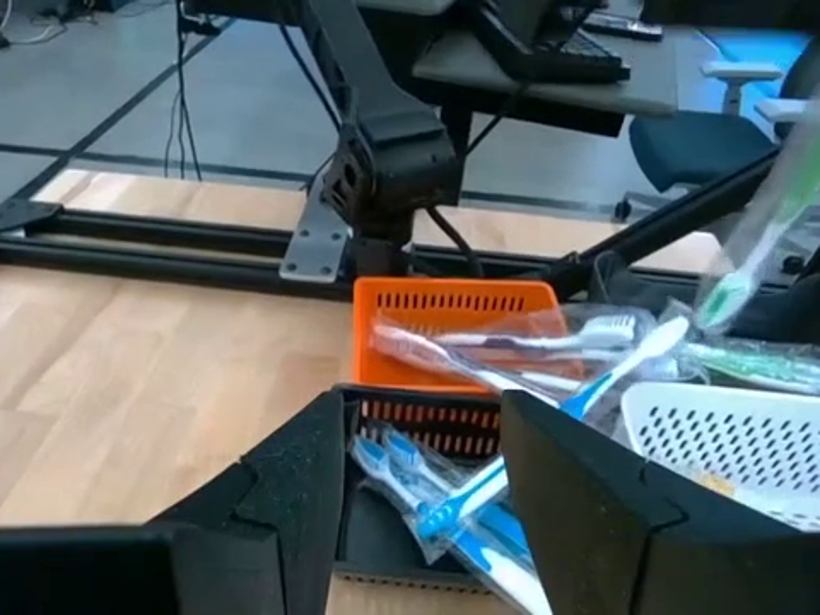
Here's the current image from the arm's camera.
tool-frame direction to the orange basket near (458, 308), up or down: down
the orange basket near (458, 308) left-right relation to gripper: right
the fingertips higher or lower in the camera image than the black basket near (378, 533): higher
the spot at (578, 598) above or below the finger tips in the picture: below
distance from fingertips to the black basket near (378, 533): 24.3 centimetres
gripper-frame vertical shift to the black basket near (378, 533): 17.8 centimetres down
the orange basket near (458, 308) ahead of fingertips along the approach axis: 31.1 centimetres
